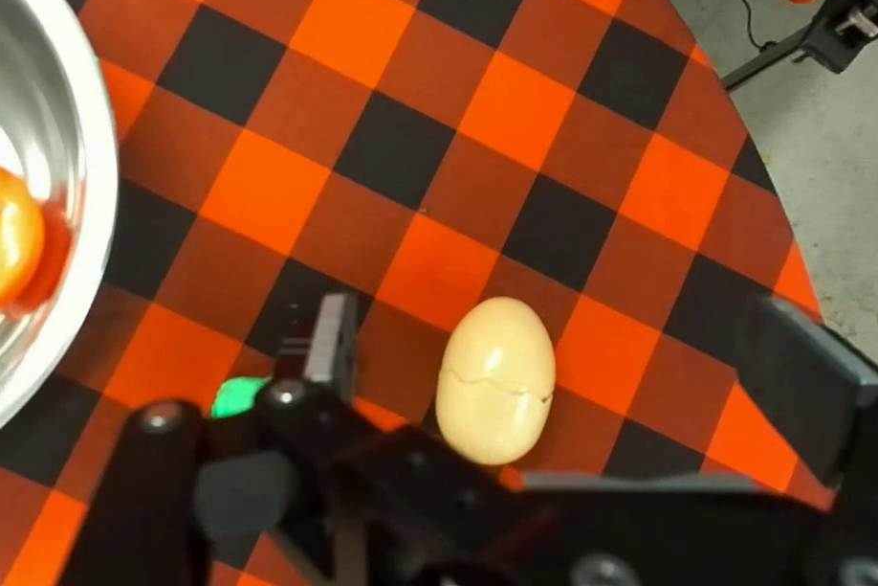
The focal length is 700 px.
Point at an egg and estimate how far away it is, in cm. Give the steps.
Pixel: (498, 364)
Opposite edges: (441, 368), (552, 394)
Apparent size = sqrt((552 - 441)^2 + (394 - 368)^2) = 114 px
Physical size ≈ 4.3 cm
Depth = focal length * physical size / apparent size = 700 * 4.3 / 114 = 26.4 cm
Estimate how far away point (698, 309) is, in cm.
32.4
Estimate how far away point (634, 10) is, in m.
0.330
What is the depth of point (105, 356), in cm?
28.7
